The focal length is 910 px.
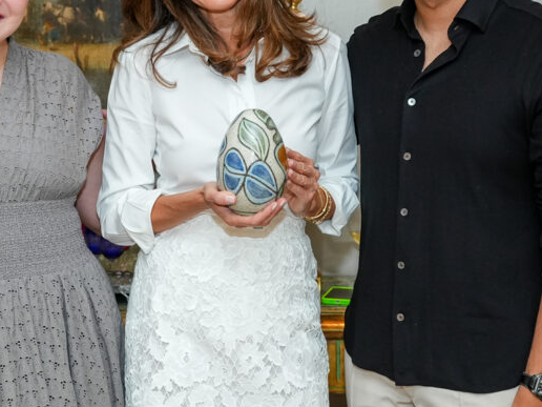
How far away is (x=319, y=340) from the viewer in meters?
1.76

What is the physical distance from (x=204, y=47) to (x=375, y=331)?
62 centimetres

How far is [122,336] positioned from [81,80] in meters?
0.52

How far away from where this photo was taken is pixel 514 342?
1593 mm

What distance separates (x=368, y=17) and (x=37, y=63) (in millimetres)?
1280

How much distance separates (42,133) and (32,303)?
317mm

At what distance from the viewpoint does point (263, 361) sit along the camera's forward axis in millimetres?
1680

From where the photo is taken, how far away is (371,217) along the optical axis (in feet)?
5.69

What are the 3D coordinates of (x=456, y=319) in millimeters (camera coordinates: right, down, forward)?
(321, 200, 1617)

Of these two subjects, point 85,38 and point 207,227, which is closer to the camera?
point 207,227

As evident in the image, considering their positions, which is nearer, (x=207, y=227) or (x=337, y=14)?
(x=207, y=227)

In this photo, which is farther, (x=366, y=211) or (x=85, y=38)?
(x=85, y=38)

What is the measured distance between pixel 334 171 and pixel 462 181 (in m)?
0.34

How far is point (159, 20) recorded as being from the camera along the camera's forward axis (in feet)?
5.94

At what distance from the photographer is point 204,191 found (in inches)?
61.0

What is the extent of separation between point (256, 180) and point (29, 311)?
0.50 metres

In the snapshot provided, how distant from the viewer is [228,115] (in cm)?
172

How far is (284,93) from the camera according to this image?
1.74 m

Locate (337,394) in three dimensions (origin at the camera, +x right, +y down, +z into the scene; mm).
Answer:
(213, 614, 2986)

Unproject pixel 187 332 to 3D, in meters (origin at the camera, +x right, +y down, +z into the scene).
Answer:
(-0.15, 0.24, 1.67)

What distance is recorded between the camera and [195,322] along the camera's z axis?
167 centimetres
